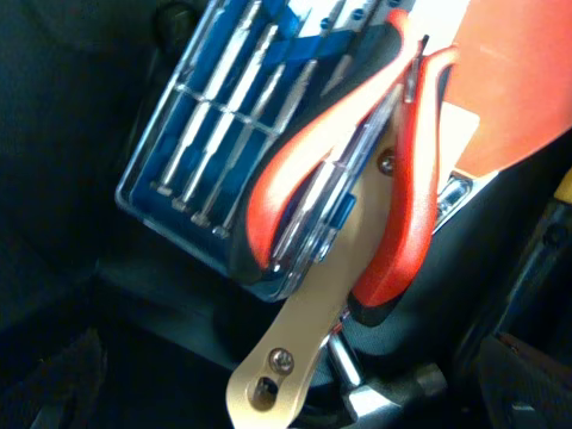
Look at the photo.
[request] between the point at (x=141, y=201) and the point at (x=521, y=384) which is further from camera
[reply] Of the point at (x=141, y=201) and the point at (x=521, y=384), the one farther from the camera is the point at (x=141, y=201).
[request] between the point at (x=173, y=349) and the point at (x=29, y=291) which is further from camera
[reply] Of the point at (x=173, y=349) and the point at (x=29, y=291), the one farther from the camera is the point at (x=173, y=349).
[request] How far off is the point at (x=452, y=187) from whoever took this picture?
[reply] The point at (x=452, y=187) appears at a camera distance of 5.0 in.
[request] Calculate the distance from the point at (x=462, y=163) to the point at (x=29, y=291).
[reply] The real-world distance between the point at (x=462, y=163) and the point at (x=29, y=291) is approximately 6.4 in.
[request] distance camera the point at (x=462, y=163)
[reply] Relative to the camera, the point at (x=462, y=163) sits at a depth of 4.8 in.
[request] How far is the point at (x=478, y=130) to the point at (x=173, y=349)?
[reply] From the point at (x=478, y=130) to the point at (x=173, y=349) it is 5.9 in.
